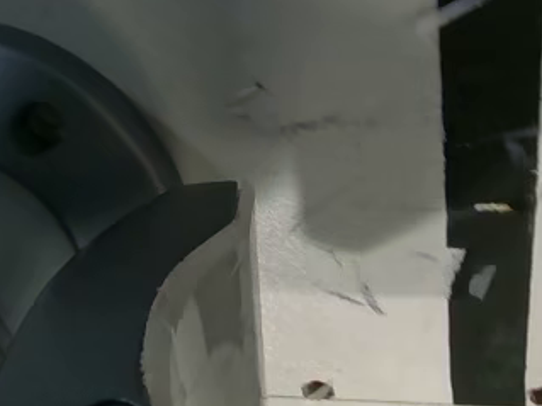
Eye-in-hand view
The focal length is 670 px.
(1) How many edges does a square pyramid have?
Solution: Eight edges.
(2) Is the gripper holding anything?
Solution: I can't see it clearly holding an object, though a pale, rough-edged piece is right by the dark curved part.
(3) What distance separates the spot at pixel column 14, row 58 from the camera? Report lengths in inches. Just the number.
Solution: 6.2
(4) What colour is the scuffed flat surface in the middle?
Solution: The scuffed flat surface is white.
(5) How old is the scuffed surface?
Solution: Can't tell from the photo.
